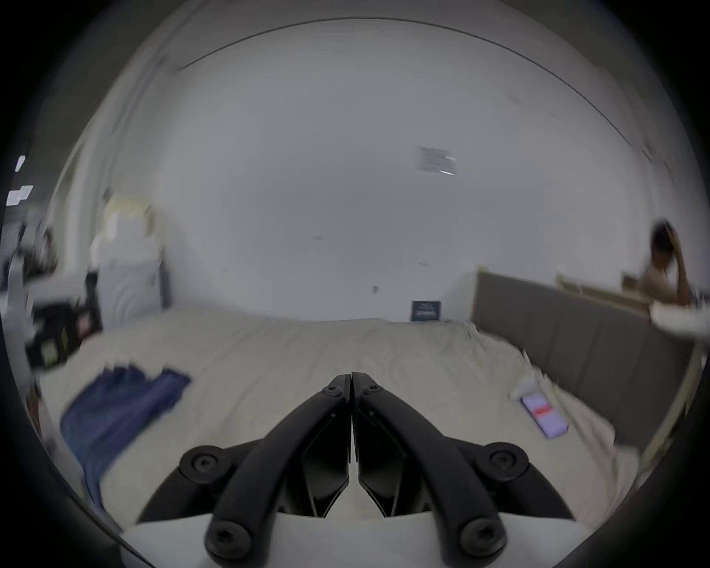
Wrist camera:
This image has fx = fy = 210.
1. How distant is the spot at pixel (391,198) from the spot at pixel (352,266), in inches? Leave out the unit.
17.5
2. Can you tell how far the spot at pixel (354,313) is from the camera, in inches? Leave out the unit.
47.5
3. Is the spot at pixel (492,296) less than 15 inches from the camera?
No.
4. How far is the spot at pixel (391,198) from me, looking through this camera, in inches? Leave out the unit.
43.5
